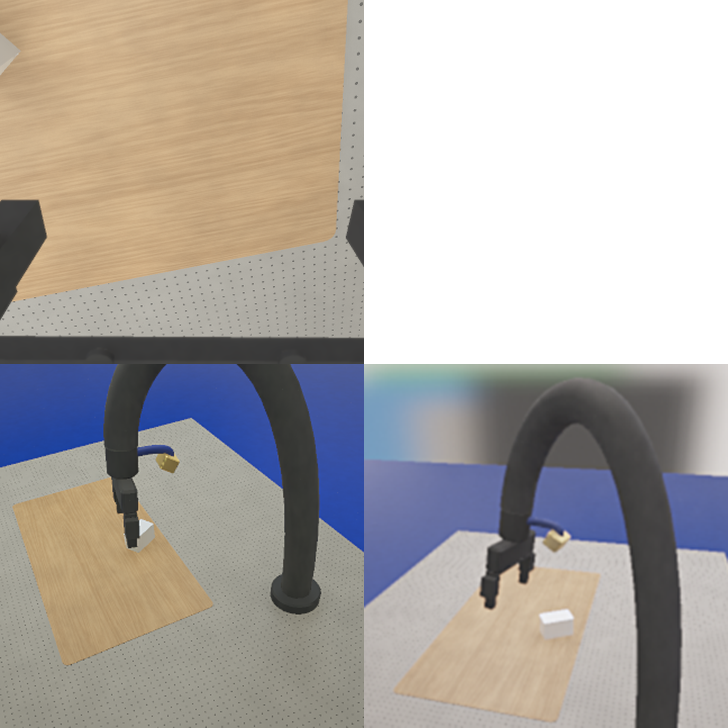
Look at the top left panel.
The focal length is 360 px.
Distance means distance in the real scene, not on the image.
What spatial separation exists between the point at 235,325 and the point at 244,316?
0.67 inches

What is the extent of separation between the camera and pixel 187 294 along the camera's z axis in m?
0.363

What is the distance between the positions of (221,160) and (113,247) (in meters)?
0.125

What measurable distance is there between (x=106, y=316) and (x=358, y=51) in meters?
0.327

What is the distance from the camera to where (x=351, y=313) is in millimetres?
398

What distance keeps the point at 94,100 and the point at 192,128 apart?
71 millimetres

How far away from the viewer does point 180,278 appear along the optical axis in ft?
1.146

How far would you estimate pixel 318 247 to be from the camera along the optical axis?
340 mm

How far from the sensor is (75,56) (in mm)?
232

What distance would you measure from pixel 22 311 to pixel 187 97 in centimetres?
26.7

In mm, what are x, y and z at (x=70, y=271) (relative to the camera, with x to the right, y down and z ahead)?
(-102, 82, 333)

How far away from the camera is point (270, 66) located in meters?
0.243

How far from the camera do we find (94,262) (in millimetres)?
329

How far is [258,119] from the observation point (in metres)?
0.264

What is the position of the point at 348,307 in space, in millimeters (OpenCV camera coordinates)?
(182, 138, 391)

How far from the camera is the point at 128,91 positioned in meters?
0.247

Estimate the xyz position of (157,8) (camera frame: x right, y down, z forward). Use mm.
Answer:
(-15, -105, 220)
